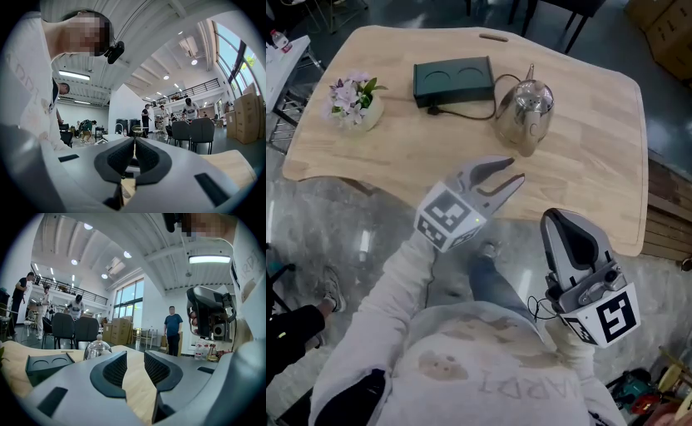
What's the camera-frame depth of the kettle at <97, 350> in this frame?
0.7 ft
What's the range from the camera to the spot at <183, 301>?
7.6 ft
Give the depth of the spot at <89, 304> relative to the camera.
17.2 ft
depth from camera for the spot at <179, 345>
6.9 ft
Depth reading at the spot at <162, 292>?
8.6 ft
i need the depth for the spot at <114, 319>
8.9 ft
